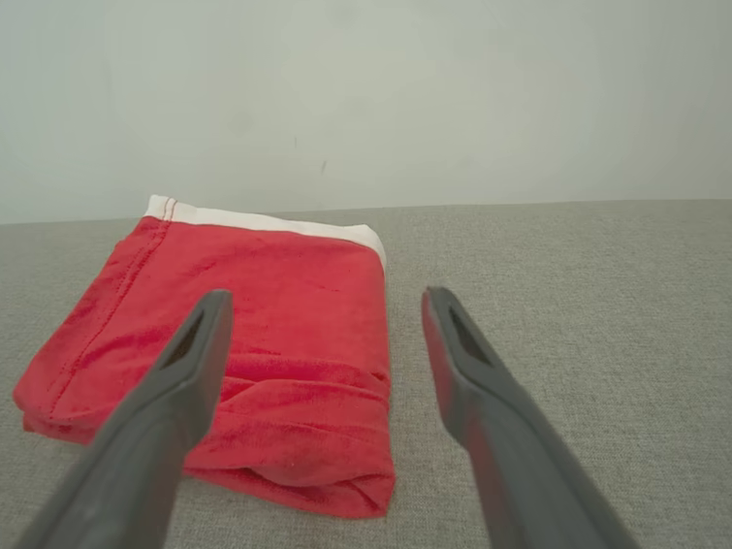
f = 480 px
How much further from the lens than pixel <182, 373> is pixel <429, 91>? About 483 millimetres.
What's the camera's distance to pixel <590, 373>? About 246 millimetres.
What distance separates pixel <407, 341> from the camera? About 274 millimetres.
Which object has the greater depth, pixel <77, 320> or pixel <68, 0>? Pixel <68, 0>.
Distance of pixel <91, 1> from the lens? About 555 millimetres.
